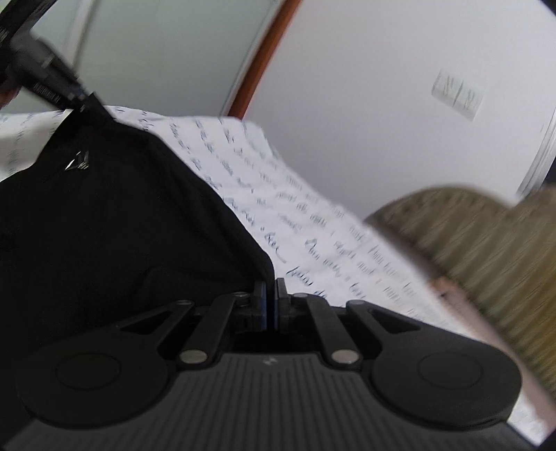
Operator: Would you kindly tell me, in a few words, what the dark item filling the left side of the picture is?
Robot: A piece of black fabric
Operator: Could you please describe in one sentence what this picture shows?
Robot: A black robotic gripper is in front of dark cloth and a white printed sheet, with a brownish cushion-like object on the right and a pale wall behind.
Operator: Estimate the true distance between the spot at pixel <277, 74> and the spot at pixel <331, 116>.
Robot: 35.1 centimetres
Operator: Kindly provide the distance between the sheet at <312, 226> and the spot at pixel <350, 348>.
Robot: 38.2 centimetres
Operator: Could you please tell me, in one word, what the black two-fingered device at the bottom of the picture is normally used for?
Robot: Gripping
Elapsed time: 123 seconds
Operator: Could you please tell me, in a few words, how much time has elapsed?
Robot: 123 seconds
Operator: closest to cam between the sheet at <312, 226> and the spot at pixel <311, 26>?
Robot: The sheet at <312, 226>
